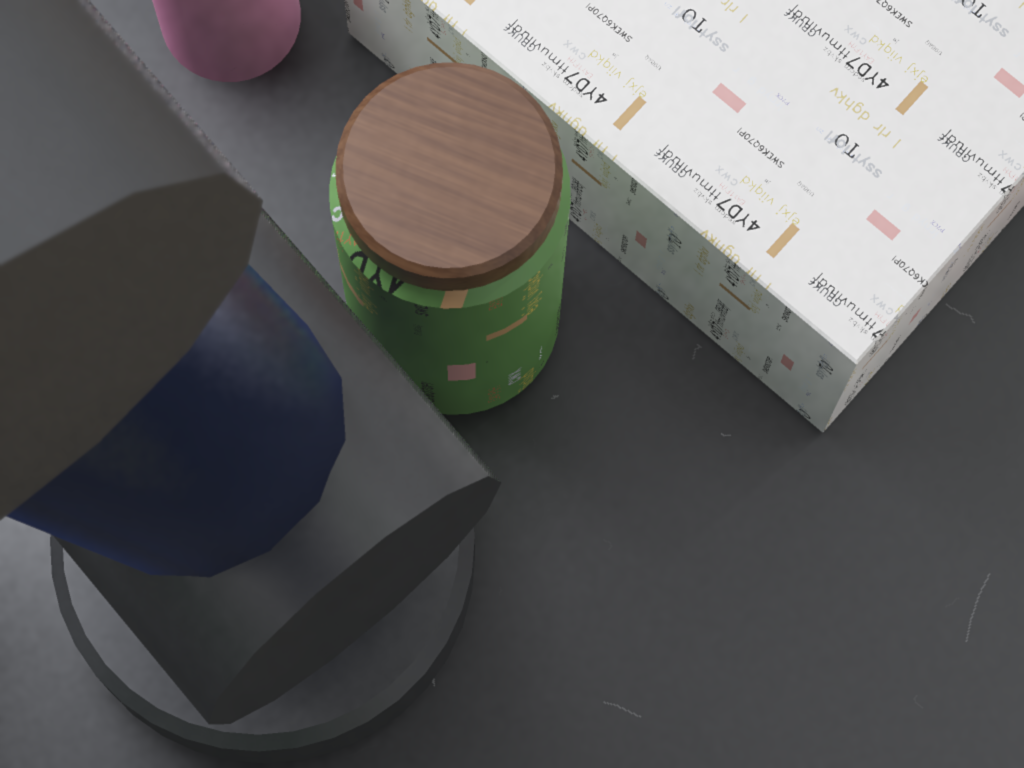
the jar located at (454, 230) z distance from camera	68 centimetres
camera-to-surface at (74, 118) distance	34 centimetres
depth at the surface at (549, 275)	72 centimetres
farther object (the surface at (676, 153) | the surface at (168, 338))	the surface at (676, 153)
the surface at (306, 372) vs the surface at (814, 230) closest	the surface at (306, 372)
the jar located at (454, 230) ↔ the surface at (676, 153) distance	9 centimetres
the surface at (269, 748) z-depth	76 centimetres
